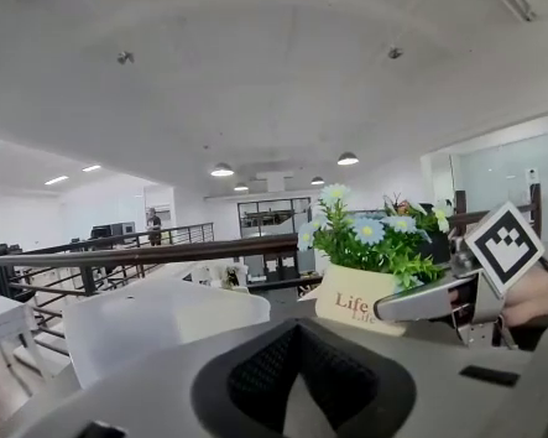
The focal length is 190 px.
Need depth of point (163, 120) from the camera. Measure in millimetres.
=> 3239
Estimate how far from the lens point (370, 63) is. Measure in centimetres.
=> 237.3
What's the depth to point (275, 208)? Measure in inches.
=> 297.1
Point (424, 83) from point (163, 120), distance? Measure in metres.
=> 5.037
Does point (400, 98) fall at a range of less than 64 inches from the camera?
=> no
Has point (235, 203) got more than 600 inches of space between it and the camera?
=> no
